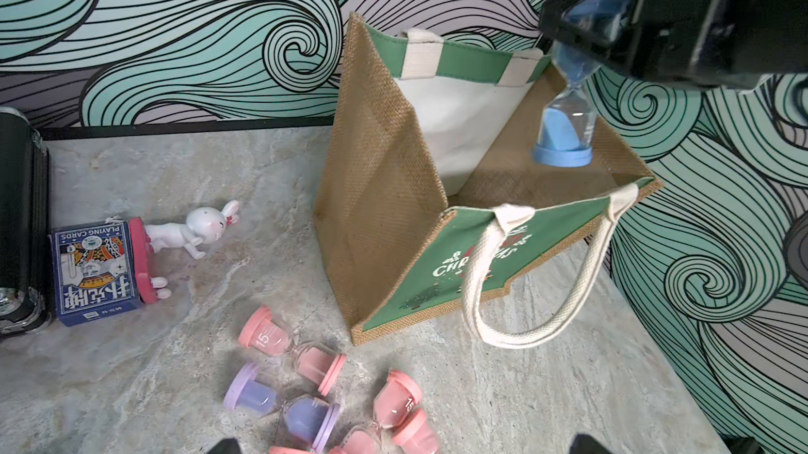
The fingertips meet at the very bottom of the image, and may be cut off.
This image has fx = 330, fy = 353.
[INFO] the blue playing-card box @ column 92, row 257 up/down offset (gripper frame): down 5.1 cm
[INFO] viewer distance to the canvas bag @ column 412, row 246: 24.0 cm
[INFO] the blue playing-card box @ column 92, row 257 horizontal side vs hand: left
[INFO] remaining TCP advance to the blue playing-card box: 22.3 cm
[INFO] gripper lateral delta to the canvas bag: right 0.6 cm
